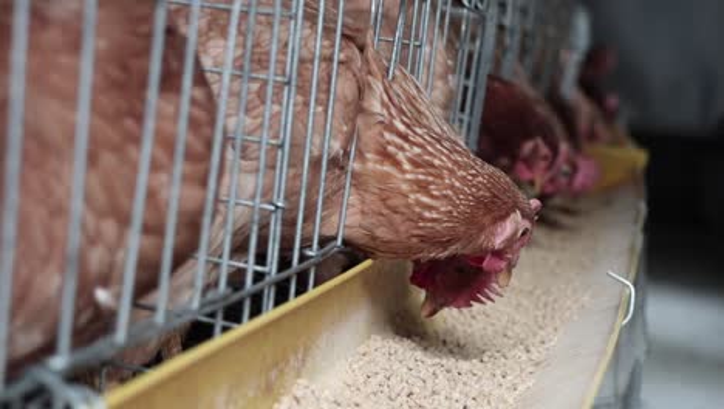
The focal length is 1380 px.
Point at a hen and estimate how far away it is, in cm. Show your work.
Pixel: (432, 197)
Edge pixels: (364, 54), (488, 290)
Apparent span = √((488 − 364)² + (290 − 54)²) = 267 px
Actual span ≈ 14.4 cm
Depth = focal length × actual span / apparent span = 1380 × 14.4 / 267 = 74.4 cm
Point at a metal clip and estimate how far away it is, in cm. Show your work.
Pixel: (630, 296)
Edge pixels: (621, 276), (630, 319)
Apparent span = √((630 − 621)² + (319 − 276)²) = 44 px
Actual span ≈ 2.6 cm
Depth = focal length × actual span / apparent span = 1380 × 2.6 / 44 = 81.5 cm
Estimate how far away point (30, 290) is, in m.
0.528
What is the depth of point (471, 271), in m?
0.796
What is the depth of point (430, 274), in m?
0.802
